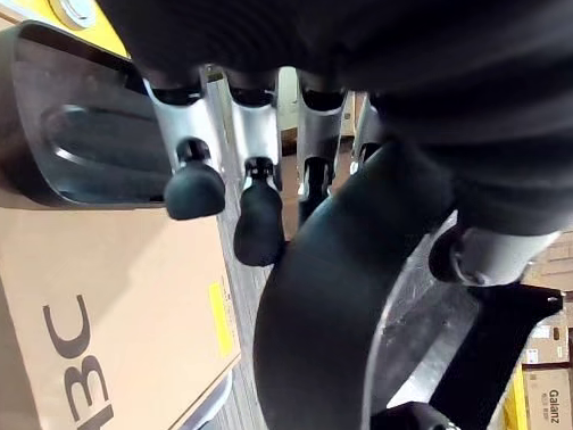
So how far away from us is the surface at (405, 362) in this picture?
Approx. 9.1 in.
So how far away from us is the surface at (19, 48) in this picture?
Approx. 11.3 in.
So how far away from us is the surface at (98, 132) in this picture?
Approx. 12.6 in.
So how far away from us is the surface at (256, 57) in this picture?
Approx. 3.4 in.
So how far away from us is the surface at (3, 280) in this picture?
Approx. 10.1 in.
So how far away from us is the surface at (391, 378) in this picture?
Approx. 8.7 in.
